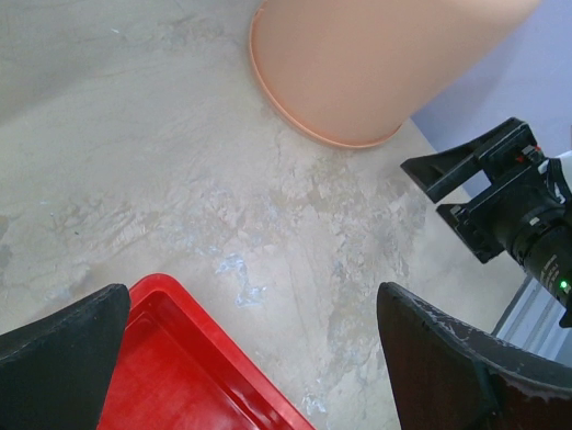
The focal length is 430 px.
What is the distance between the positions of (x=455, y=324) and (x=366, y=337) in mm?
390

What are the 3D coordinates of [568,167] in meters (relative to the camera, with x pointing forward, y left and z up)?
(0.369, -0.242, 0.041)

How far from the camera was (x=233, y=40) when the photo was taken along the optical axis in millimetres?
519

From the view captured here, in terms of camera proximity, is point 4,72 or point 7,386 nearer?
point 7,386

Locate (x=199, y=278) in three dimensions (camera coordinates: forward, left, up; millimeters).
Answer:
(414, 84, -62)

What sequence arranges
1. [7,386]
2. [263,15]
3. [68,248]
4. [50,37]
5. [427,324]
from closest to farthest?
[7,386]
[427,324]
[68,248]
[50,37]
[263,15]

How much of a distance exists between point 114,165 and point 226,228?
0.126m

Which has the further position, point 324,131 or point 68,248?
point 324,131

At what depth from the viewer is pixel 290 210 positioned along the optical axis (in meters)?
0.482

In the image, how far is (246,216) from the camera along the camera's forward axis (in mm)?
456

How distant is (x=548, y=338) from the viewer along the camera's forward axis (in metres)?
0.593

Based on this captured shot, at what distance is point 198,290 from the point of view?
0.410m

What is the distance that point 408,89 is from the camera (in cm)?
44.1

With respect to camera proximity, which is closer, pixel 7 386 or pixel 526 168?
pixel 7 386

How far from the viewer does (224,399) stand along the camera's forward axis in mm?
385

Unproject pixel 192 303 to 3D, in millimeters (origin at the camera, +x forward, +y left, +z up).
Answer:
(332, 74, -69)

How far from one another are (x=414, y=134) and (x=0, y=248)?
514 mm

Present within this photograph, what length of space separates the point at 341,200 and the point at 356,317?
139 mm

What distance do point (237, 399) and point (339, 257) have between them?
0.191 meters

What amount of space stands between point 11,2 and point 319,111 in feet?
1.091

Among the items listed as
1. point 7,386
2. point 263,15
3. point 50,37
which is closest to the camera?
point 7,386

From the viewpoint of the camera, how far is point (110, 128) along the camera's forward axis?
420 millimetres

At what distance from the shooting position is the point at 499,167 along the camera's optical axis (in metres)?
0.387
